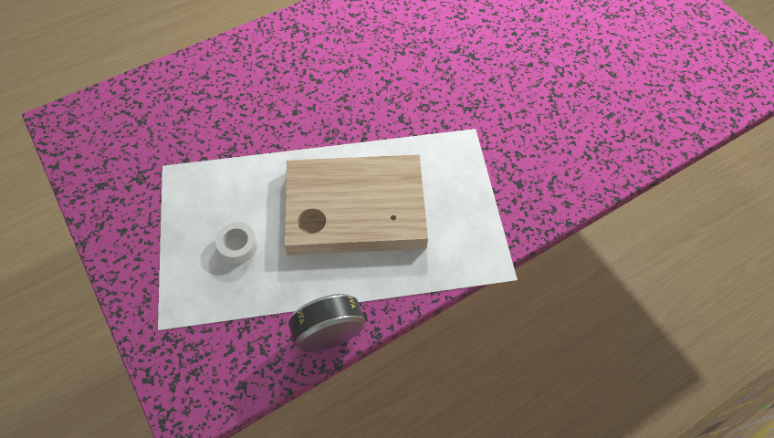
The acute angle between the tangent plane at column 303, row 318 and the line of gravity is 55°.
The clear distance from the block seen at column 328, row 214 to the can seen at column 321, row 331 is 0.083 meters.
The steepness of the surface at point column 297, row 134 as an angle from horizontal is 0°.
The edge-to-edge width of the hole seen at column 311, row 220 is 0.037 meters.
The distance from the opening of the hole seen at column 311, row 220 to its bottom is 0.021 meters.
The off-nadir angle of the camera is 29°.
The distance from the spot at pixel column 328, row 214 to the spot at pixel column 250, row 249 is 0.108 meters.
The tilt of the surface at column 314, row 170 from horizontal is 0°.
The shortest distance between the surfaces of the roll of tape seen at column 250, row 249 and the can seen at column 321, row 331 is 0.119 meters.
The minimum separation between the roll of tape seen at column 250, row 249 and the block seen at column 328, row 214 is 0.039 meters.
